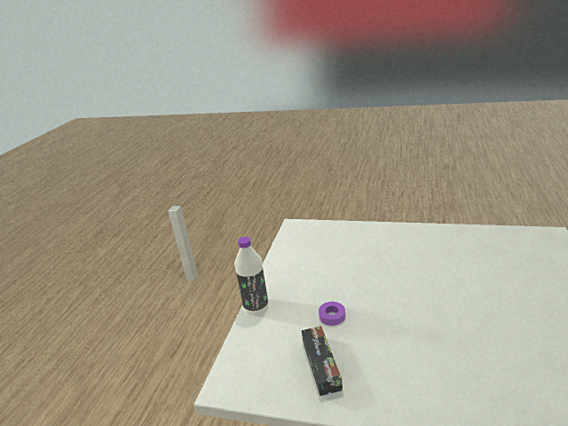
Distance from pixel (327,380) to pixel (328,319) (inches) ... 7.6
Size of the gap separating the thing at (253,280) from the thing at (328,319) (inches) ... 5.3
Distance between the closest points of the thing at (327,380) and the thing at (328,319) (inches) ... 1.6
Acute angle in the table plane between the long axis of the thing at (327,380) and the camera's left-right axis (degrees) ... 79
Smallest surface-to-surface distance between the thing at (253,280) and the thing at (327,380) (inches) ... 5.8
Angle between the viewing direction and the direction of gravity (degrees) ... 61
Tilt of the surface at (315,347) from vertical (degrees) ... 90
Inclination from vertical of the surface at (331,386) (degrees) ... 0
